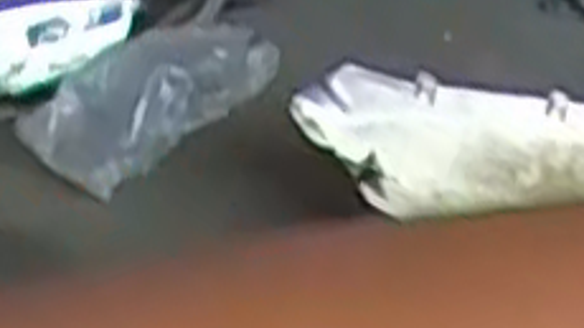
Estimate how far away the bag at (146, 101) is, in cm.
122.8
